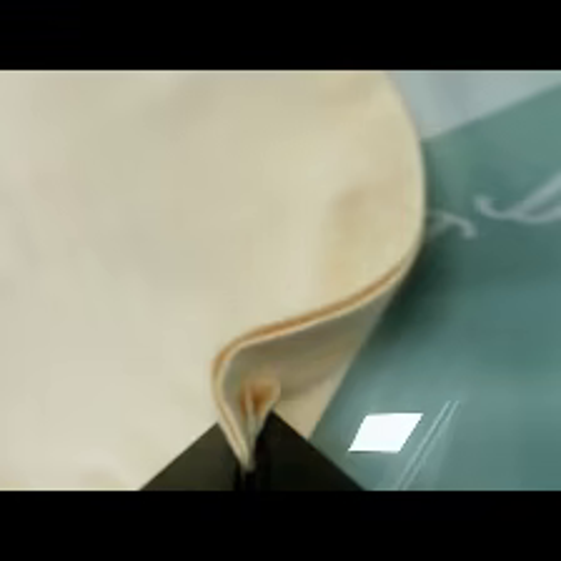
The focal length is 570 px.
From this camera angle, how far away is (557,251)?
12.7cm

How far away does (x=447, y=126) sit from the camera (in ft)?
0.424

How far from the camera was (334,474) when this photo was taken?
0.140m

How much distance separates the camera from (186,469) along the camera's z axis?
0.140m

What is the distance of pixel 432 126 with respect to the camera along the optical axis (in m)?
0.131

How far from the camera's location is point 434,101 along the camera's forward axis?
12.8 centimetres

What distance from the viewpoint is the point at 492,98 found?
4.75 inches

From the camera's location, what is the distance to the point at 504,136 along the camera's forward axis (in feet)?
0.402
